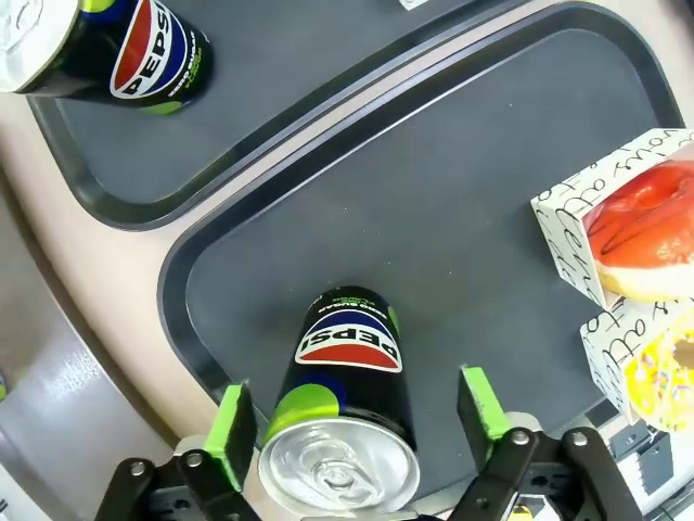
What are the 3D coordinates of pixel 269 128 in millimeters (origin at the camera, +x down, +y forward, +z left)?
(-71, 192, 40)

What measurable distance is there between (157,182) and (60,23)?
5.23 inches

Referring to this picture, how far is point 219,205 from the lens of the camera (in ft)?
0.667

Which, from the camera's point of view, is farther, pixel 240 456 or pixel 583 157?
pixel 583 157

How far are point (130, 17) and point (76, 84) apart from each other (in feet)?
0.093

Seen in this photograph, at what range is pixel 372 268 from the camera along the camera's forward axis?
21.3cm

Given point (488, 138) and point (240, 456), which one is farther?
point (488, 138)

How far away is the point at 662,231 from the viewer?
12.3cm

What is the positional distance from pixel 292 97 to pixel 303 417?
0.505 ft

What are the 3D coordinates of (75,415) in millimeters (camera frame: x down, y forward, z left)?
(125, 256, 227)

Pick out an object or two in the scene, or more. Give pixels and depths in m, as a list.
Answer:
- Pepsi can (344, 407): 0.106 m

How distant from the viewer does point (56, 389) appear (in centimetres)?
25.0

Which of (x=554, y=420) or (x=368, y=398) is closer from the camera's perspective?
(x=368, y=398)

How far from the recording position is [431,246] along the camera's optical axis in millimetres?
208

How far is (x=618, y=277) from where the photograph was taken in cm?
13.7

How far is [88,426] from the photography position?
25.8cm

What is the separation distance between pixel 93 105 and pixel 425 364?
0.257 meters

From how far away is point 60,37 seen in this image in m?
0.075
